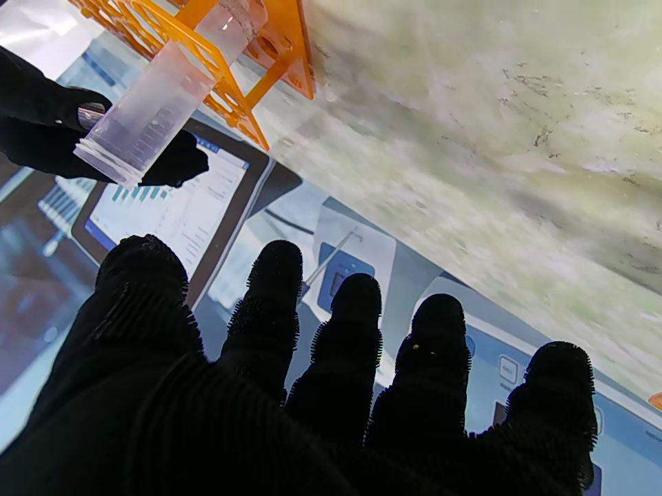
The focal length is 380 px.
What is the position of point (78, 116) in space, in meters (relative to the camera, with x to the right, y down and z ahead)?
(-0.139, -0.072, 0.200)

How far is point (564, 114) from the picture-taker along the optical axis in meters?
0.14

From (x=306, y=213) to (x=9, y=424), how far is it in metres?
0.66

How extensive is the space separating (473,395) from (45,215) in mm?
903

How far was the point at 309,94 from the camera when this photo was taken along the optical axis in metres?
0.25

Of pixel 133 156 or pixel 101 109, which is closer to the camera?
pixel 133 156

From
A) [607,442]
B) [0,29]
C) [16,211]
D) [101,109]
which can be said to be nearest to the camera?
[101,109]

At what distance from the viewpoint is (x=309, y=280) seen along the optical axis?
24.92 inches

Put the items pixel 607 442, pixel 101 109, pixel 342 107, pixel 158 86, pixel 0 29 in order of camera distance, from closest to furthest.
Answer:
1. pixel 158 86
2. pixel 101 109
3. pixel 342 107
4. pixel 607 442
5. pixel 0 29

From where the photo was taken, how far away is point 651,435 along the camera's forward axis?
1.576ft

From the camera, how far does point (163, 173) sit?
264mm

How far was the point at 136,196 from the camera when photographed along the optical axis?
30.57 inches

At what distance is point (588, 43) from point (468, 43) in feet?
0.13

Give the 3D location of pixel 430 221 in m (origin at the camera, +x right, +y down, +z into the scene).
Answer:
(0.084, -0.023, 0.324)

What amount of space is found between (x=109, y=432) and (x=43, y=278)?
0.90 metres

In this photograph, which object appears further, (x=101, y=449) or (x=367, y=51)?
(x=367, y=51)

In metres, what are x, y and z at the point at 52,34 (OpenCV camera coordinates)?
(-0.862, -0.662, 1.115)

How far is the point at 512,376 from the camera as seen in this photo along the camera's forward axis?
0.52 metres

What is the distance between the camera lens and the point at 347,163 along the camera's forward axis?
1.121ft

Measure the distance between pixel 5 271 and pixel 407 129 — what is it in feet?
3.01

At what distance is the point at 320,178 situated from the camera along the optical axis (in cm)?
46.4

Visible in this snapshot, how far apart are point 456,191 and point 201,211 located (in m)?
0.60

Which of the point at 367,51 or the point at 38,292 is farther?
the point at 38,292
